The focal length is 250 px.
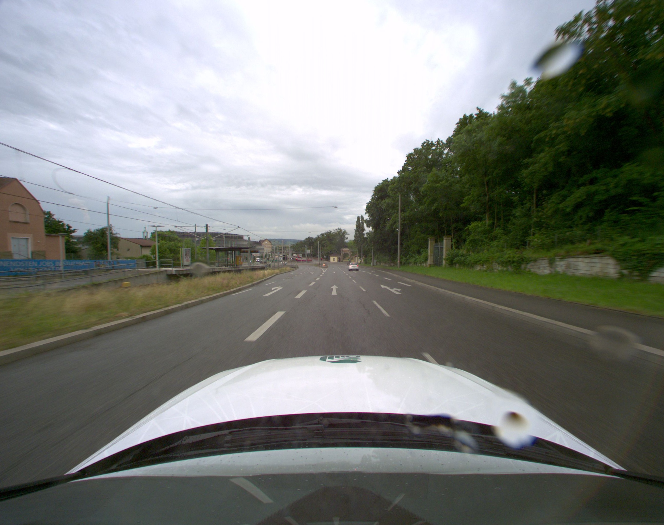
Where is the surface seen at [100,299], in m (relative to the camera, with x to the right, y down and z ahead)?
(-7.88, 1.26, 8.30)

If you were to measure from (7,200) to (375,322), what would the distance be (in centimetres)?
5319

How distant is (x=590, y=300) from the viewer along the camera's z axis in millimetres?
7615

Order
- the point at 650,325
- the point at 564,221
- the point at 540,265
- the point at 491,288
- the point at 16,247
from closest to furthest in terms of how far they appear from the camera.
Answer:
the point at 650,325, the point at 491,288, the point at 540,265, the point at 564,221, the point at 16,247

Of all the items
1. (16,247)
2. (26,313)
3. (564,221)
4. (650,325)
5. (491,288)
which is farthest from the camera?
(16,247)

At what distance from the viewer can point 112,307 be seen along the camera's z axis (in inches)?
307

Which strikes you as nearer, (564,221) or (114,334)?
(114,334)

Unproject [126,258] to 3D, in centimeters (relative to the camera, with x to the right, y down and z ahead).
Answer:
(-4412, -44, 5224)

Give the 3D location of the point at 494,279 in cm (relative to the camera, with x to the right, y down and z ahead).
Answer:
(942, 106, 1485)

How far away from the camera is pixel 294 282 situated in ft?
69.2

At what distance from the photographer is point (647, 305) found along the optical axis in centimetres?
636

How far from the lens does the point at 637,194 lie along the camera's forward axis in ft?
44.2

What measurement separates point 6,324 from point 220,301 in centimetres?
566

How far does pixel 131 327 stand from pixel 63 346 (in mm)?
1552

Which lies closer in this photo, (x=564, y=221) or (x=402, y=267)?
(x=564, y=221)

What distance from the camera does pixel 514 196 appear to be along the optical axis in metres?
22.0

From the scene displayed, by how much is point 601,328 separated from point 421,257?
31963mm

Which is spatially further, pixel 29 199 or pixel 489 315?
pixel 29 199

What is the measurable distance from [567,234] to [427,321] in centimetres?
1418

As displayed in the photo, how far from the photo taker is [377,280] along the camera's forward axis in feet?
67.9

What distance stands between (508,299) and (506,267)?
10661mm

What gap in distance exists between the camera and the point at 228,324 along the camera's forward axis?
6.42 meters

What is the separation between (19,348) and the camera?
441cm
